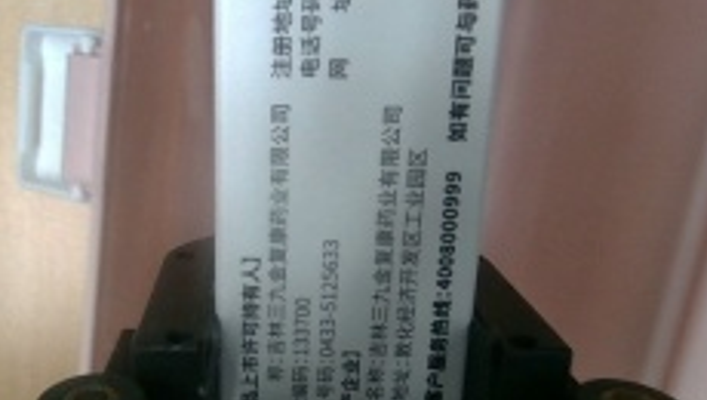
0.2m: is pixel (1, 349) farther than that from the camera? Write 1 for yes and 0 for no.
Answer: 1
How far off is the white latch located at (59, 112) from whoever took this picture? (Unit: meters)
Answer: 0.271m
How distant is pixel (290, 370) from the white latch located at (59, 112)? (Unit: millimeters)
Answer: 230mm
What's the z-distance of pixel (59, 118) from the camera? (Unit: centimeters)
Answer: 27.1cm
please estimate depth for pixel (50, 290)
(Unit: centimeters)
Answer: 28.8cm
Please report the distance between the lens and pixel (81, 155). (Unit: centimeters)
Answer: 27.3cm
